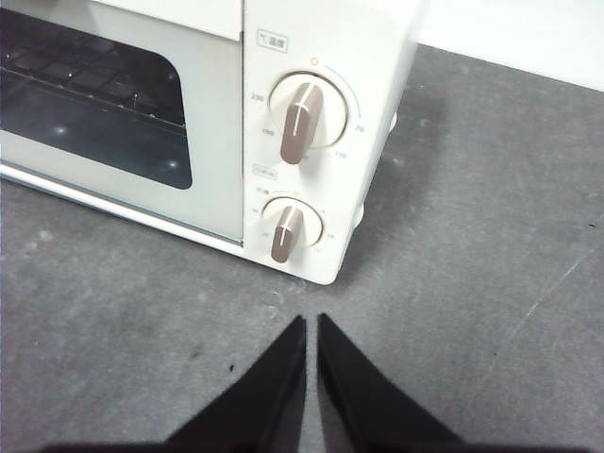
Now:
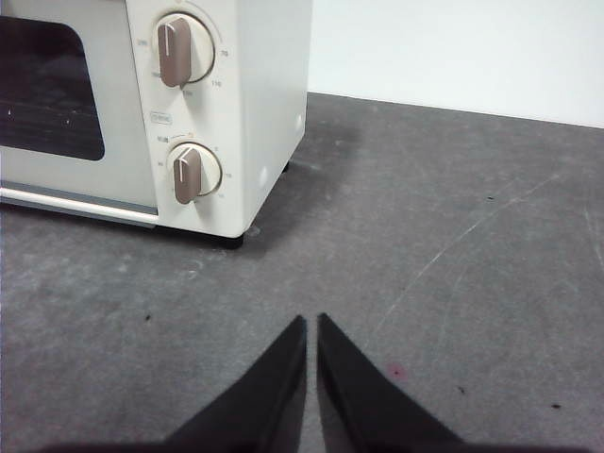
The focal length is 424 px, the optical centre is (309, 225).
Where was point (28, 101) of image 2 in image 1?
[108, 119]
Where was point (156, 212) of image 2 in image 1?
[240, 245]
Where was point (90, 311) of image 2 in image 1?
[173, 355]
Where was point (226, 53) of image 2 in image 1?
[361, 128]
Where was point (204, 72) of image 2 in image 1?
[328, 141]
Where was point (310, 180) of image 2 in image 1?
[393, 181]
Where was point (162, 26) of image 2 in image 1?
[295, 106]
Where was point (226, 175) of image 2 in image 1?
[327, 234]
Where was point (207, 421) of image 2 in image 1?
on the gripper
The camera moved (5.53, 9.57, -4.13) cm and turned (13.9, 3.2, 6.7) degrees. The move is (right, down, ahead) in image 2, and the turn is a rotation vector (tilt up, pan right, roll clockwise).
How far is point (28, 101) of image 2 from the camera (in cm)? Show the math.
Match in image 1: (108, 119)
Lens distortion: small
Without the rotation = (108, 119) rotated by (-13.9, -3.2, -6.7) degrees = (78, 248)
Shift in y = 248 − 101 = 147 px
Pixels from centre = 248 − 225 = 23 px
Depth = (focal length × move down − pixels from centre × move ahead) / shift = (424 × 9.57 − 23 × (-4.13)) / 147 = (4057.68 − (-94.99)) / 147 = 4152.67 / 147 = 28.2 cm
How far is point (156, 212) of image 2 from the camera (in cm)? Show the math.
Match in image 1: (240, 245)
Lens distortion: small
Without the rotation = (240, 245) rotated by (-13.9, -3.2, -6.7) degrees = (221, 362)
Shift in y = 362 − 212 = 150 px
Pixels from centre = 362 − 225 = 137 px
Depth = (focal length × move down − pixels from centre × move ahead) / shift = (424 × 9.57 − 137 × (-4.13)) / 150 = (4057.68 − (-565.81)) / 150 = 4623.49 / 150 = 30.8 cm
